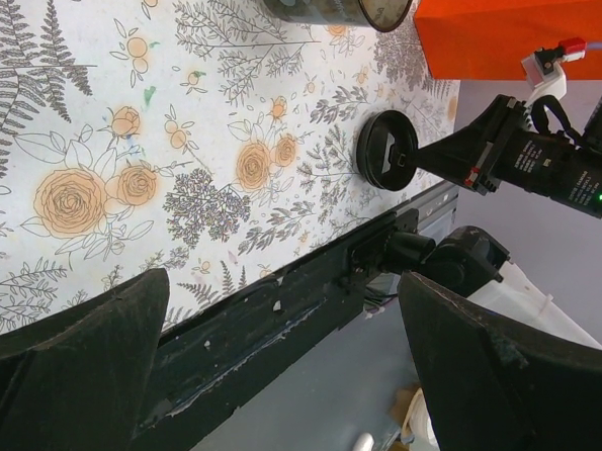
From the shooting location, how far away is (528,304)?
1.488ft

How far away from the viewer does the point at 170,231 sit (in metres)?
0.280

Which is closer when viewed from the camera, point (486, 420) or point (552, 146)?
point (486, 420)

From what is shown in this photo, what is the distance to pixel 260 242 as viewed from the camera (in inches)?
14.20

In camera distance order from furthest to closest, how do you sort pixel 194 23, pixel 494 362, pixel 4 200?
pixel 194 23 > pixel 4 200 > pixel 494 362

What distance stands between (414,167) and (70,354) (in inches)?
18.76

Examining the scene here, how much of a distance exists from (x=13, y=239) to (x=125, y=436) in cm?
14.7

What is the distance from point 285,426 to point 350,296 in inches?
7.07

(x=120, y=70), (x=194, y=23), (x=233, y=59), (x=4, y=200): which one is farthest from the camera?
(x=233, y=59)

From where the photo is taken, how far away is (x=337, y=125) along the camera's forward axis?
0.414 meters

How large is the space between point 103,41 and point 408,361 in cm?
77.5

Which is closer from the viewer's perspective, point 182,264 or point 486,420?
point 486,420

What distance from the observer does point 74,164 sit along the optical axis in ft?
0.715

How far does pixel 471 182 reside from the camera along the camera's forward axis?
423 mm

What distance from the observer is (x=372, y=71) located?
0.445 metres

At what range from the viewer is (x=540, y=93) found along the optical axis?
399mm

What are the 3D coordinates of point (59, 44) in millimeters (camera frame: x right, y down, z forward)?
(-125, -93, 199)

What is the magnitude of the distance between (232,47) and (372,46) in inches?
8.05

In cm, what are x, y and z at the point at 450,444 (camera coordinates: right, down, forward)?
(4.0, 5.8, 10.4)

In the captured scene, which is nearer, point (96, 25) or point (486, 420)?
point (486, 420)

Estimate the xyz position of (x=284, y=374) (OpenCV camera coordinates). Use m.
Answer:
(-0.018, 0.170, 0.448)

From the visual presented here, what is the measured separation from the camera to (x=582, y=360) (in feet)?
0.223

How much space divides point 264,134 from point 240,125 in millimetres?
29
